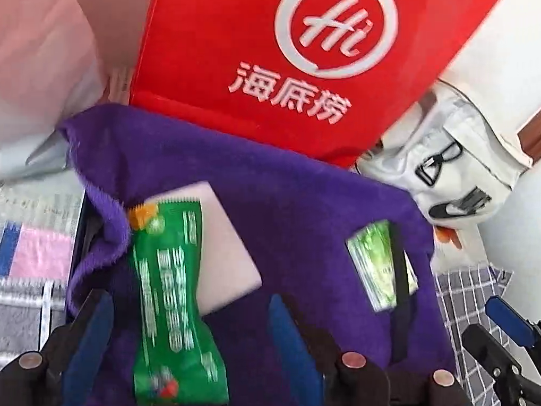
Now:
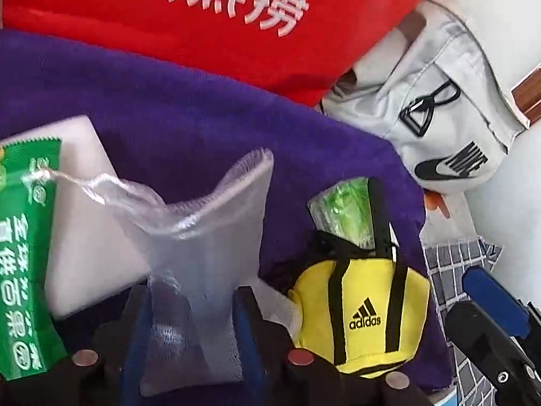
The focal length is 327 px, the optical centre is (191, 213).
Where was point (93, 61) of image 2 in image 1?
[202, 139]
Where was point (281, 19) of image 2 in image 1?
[332, 113]
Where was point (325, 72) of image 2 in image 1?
[360, 144]
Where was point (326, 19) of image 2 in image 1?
[361, 111]
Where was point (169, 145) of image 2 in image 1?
[253, 201]
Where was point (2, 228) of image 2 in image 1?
[164, 258]
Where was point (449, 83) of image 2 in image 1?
[455, 143]
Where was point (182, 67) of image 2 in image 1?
[262, 145]
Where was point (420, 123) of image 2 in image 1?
[432, 176]
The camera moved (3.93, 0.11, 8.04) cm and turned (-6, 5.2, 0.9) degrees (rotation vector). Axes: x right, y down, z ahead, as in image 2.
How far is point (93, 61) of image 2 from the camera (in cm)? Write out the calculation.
Match in image 1: (202, 139)
Lens distortion: too large to triangulate
Estimated depth ≈ 16.1 cm
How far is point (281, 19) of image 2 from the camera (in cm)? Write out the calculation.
Match in image 1: (332, 113)
Lens distortion: too large to triangulate
Estimated depth ≈ 15.2 cm
